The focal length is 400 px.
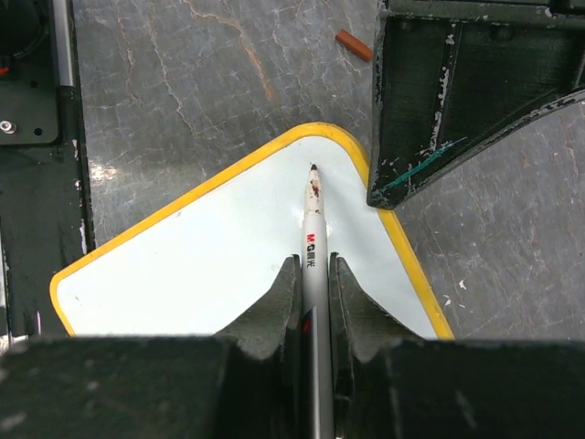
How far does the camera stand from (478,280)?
16.30 inches

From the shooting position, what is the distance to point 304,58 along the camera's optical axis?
0.394 meters

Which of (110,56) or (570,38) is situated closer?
(570,38)

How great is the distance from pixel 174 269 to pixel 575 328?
454 millimetres

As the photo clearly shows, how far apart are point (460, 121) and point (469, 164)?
1.038ft

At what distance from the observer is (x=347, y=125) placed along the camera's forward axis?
1.307 feet

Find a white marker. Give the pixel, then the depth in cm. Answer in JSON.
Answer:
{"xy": [313, 220], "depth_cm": 15.6}

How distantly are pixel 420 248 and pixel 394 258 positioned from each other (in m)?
0.235

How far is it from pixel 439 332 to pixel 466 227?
0.867ft

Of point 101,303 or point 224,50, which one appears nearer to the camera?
point 101,303

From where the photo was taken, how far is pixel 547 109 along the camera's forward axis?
4.72 inches

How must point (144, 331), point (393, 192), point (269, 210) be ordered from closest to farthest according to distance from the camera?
point (393, 192), point (269, 210), point (144, 331)

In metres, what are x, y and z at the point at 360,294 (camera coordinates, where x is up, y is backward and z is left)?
(-0.020, -0.103, -0.018)

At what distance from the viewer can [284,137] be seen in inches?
7.28

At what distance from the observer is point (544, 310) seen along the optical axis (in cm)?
42.7

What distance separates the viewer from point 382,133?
0.150m

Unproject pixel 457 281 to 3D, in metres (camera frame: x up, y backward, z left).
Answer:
(-0.066, -0.409, -0.177)

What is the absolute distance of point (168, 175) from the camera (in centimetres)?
36.6
